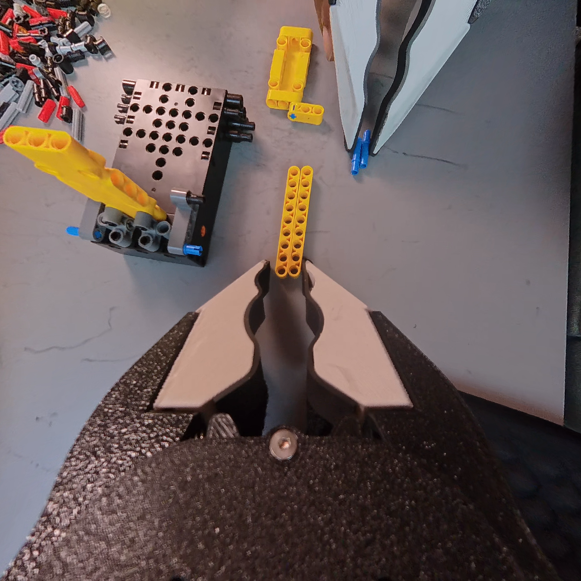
**Question:** Next, the distance between the black perforated block near [169, 151] and the grey table near [440, 251]. Report lengths in cm. Roughly is fine.
**Answer:** The estimated distance from the grey table near [440, 251] to the black perforated block near [169, 151] is 17 cm.

**Question:** The yellow beams near [293, 221] to the spot at pixel [165, 28], how far (cm)? Roughly is fine.
**Answer:** The distance of the yellow beams near [293, 221] from the spot at pixel [165, 28] is about 18 cm.

**Question:** What depth would a depth sensor at the camera report for the black perforated block near [169, 151] (cm)? Roughly is fine.
**Answer:** The black perforated block near [169, 151] sits 14 cm from the camera.

**Question:** Please report the distance between the lens and the grey table near [440, 251]. Report lengths in cm. Roughly is fine.
**Answer:** The camera sees the grey table near [440, 251] at a depth of 15 cm.

**Question:** Estimate the distance that separates the spot at pixel [205, 167] and the spot at pixel [221, 2]. Report lengths in cm. Roughly is fine.
**Answer:** In the real scene, the spot at pixel [205, 167] and the spot at pixel [221, 2] are separated by 15 cm, point to point.

**Question:** Give the depth of the spot at pixel [257, 38] relative to the camera. Report lengths in cm. Roughly is fine.
**Answer:** The depth at the spot at pixel [257, 38] is 18 cm.

